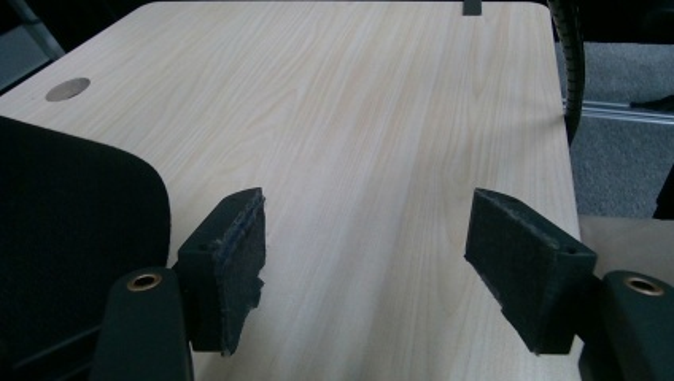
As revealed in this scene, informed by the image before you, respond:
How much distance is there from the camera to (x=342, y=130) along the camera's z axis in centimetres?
29.4

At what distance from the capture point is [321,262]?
21.4cm

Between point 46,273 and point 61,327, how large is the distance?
0.061 ft

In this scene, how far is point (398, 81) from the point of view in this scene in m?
0.332

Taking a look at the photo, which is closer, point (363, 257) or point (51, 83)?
point (363, 257)

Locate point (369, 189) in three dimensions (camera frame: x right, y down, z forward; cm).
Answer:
(2.3, -0.1, 24.8)

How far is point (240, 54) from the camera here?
40.7 cm

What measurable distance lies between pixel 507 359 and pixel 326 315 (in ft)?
0.307

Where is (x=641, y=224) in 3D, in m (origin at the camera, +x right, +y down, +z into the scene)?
(0.232, 0.026, 0.260)

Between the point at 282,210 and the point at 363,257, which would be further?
the point at 282,210

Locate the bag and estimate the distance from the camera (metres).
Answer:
(72, 221), 0.127 metres

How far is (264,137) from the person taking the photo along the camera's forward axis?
30.1cm

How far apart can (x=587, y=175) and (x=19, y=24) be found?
7.257ft

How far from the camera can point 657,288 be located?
0.064 m

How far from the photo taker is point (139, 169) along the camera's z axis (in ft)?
0.528

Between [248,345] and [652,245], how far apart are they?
11.22 inches

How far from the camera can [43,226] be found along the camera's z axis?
0.120m

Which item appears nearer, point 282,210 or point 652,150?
point 282,210
